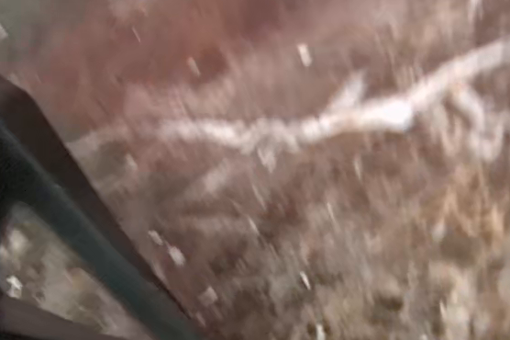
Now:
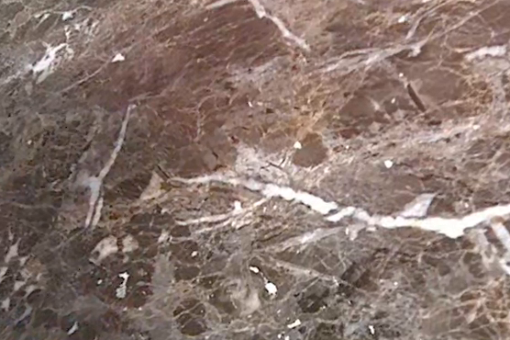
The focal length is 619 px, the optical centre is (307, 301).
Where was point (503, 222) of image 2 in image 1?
[466, 84]
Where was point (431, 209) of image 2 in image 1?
[364, 92]
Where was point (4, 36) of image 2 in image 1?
out of view
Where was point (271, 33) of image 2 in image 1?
out of view
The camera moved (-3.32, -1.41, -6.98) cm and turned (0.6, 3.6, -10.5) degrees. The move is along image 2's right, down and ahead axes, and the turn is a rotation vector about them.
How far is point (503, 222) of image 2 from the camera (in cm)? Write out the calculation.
Match in image 1: (466, 84)
Lens distortion: small, but non-square pixels can throw off triangulation
Depth by eye: about 22.0 cm
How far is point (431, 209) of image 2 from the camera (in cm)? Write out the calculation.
Match in image 1: (364, 92)
Lens distortion: small, but non-square pixels can throw off triangulation
Depth by eye: about 23.4 cm
